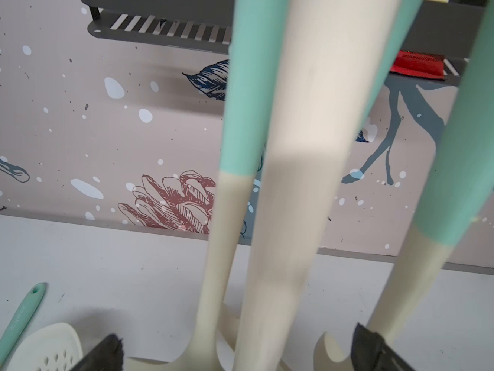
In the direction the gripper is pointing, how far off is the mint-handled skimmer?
Approx. 0.193 m.
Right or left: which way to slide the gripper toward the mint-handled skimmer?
Left.
